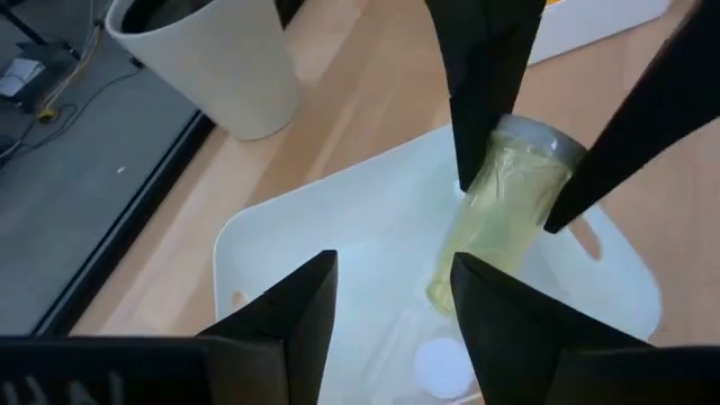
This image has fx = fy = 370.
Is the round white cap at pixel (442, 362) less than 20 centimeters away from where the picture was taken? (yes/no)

Yes.

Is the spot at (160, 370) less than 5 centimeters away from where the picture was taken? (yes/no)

Yes.

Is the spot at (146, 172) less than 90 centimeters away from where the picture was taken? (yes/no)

Yes.

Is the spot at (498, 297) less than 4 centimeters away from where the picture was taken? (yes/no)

No.

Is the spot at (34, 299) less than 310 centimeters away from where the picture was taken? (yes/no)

Yes.

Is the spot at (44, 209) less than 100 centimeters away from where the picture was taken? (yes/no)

No.

